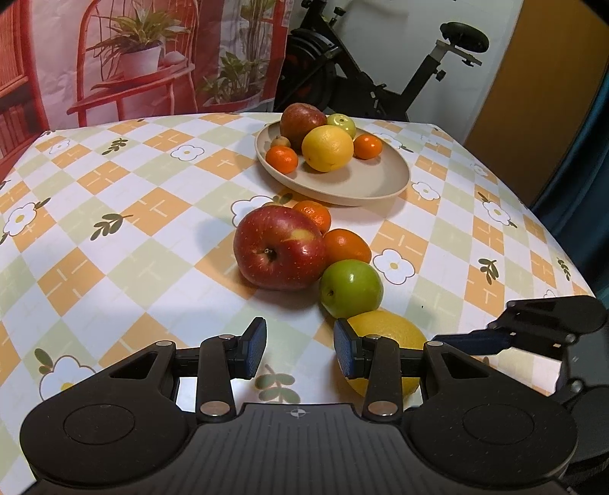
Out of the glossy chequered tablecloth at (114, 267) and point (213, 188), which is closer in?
glossy chequered tablecloth at (114, 267)
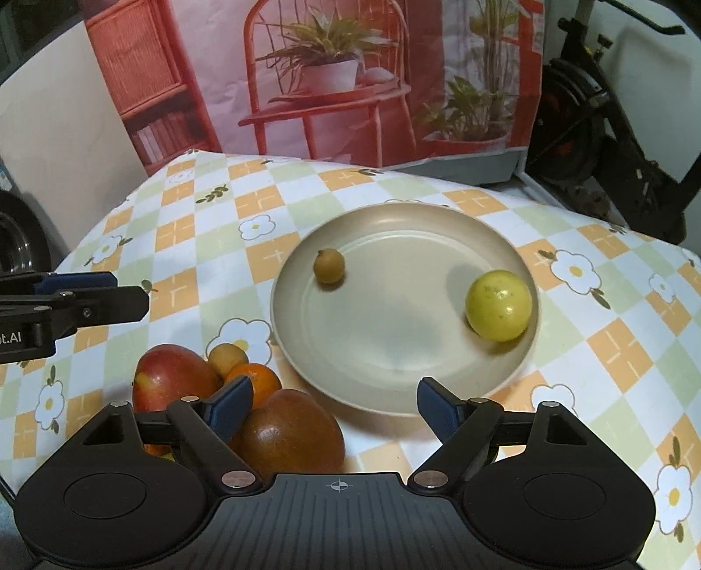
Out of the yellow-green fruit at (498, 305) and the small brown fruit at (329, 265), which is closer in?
yellow-green fruit
